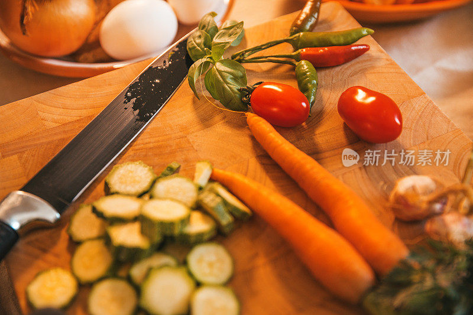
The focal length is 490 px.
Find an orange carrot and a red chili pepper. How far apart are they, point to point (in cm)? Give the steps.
Orange carrot: at (306, 238), depth ≈ 29.8 cm
Red chili pepper: at (318, 55), depth ≈ 40.0 cm
Offset across the image ≈ 13.6 cm
Depth offset = 40.0 - 29.8 = 10.2 cm
Straight-line distance = √(offset across the image² + depth offset²) = √(13.6² + 10.2²) = 17.0 cm
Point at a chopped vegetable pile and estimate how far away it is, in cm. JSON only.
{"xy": [138, 242], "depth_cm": 28.7}
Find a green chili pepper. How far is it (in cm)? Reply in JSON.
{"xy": [311, 40], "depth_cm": 41.3}
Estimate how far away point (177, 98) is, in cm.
39.4
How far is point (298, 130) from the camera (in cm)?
37.1
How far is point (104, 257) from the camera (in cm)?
29.7
